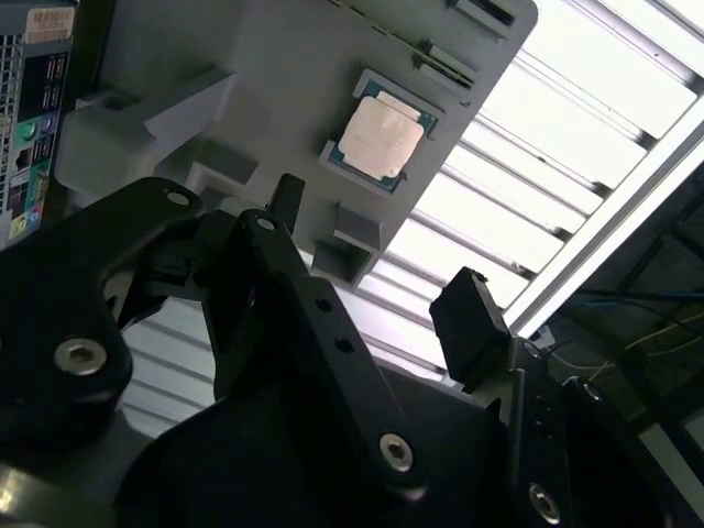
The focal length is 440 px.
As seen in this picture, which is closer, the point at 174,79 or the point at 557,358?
the point at 174,79

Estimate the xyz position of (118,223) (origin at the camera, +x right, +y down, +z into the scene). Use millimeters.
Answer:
(-45, -7, 84)

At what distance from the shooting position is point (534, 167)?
295 millimetres

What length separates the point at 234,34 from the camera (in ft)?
0.829

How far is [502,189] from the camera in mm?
304

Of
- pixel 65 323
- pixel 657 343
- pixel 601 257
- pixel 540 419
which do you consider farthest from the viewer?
pixel 657 343

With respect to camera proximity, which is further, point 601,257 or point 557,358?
point 557,358

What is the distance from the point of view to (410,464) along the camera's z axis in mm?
61

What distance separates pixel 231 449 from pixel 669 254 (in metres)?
1.465

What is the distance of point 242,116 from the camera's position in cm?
27.7

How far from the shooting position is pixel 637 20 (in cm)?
24.9

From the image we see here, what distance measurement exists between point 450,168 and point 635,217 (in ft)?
0.458

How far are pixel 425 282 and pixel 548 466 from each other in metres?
0.273

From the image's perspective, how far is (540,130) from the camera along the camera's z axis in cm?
28.3

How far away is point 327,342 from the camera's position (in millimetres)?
75

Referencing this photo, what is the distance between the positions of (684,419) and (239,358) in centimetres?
146.4

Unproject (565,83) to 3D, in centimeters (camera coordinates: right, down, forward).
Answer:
(13.4, -11.1, 26.7)

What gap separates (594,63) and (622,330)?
134.8 centimetres

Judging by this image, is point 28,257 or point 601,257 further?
point 601,257

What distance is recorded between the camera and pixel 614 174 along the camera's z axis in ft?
0.971

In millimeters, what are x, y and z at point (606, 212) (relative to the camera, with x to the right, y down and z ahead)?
(183, -35, 309)

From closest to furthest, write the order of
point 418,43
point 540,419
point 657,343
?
point 540,419 → point 418,43 → point 657,343

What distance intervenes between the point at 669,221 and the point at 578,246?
1.089 meters
